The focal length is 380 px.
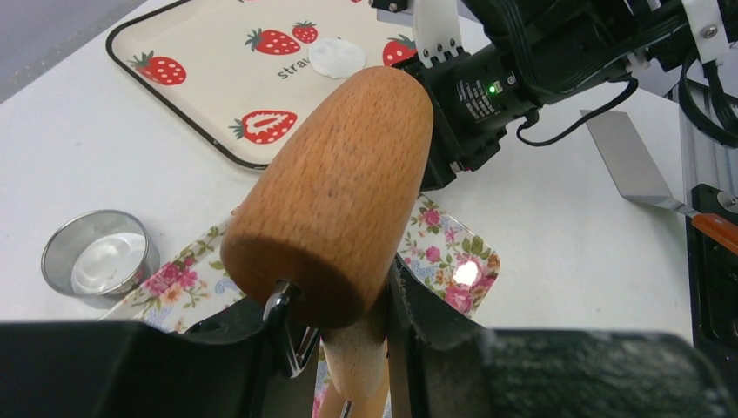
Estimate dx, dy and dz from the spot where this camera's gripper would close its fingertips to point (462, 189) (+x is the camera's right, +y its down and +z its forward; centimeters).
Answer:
(10.6, -4.3, 24.9)

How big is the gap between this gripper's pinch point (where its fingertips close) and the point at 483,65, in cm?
17.5

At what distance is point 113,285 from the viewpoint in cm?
29.5

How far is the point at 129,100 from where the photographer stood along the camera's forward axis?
38.8 centimetres

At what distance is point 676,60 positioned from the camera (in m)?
0.20

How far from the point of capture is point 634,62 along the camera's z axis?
8.14 inches

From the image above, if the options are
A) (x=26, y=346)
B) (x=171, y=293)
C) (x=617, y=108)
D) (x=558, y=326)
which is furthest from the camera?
(x=617, y=108)

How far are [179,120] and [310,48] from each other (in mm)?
181

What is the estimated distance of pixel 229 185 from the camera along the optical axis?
35.7 centimetres

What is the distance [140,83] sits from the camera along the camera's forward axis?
1.246ft

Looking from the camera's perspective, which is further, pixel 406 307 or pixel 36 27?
pixel 36 27

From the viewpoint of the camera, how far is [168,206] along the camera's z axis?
0.34 meters

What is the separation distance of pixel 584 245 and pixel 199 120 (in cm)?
41.6

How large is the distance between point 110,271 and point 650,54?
398mm

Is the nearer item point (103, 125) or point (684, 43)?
point (684, 43)

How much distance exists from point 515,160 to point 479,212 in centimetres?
9.1

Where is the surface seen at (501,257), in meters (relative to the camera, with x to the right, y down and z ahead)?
(0.131, 0.042, 0.365)

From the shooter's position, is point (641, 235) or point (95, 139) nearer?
point (95, 139)

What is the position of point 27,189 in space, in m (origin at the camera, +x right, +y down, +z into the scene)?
(-0.297, -0.021, 0.325)

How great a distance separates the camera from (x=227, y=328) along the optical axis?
7.2cm

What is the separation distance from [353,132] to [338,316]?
0.04 m

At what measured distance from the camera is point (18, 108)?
364 mm

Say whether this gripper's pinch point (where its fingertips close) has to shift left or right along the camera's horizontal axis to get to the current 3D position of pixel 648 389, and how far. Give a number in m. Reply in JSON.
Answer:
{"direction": "right", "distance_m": 0.028}

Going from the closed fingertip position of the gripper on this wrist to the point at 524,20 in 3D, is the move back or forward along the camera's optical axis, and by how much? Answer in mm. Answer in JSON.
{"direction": "forward", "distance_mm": 55}

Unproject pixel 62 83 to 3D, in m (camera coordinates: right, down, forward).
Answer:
(-0.316, -0.136, 0.386)

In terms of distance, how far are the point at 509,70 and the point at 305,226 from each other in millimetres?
220

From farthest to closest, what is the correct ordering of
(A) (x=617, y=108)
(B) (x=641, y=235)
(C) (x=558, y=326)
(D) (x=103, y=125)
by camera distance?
(A) (x=617, y=108) > (B) (x=641, y=235) > (D) (x=103, y=125) > (C) (x=558, y=326)
